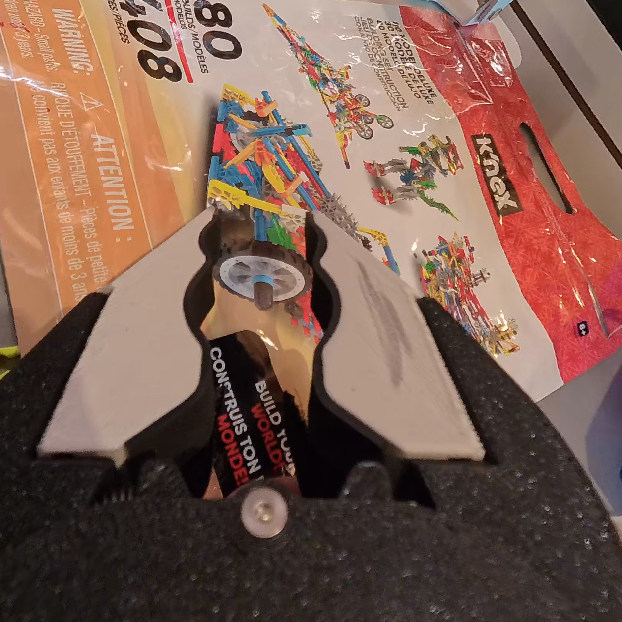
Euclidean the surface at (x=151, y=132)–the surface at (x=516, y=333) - 21.0 cm
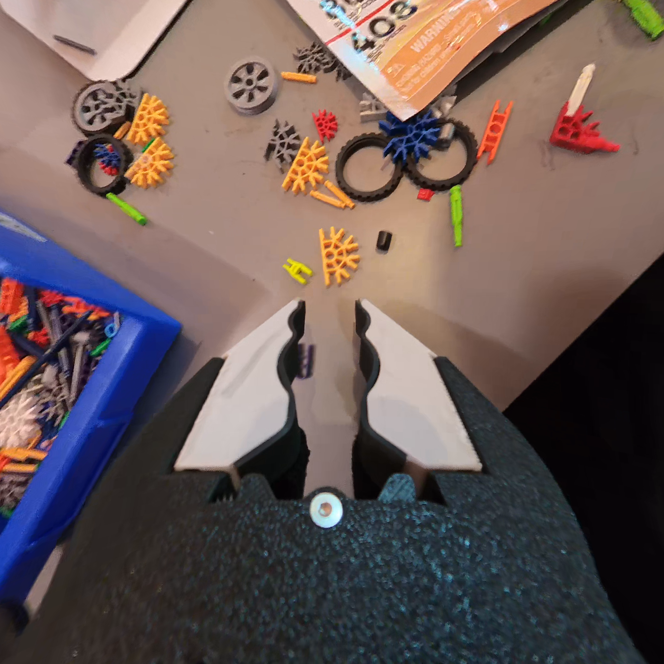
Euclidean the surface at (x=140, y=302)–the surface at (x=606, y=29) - 33.7 cm
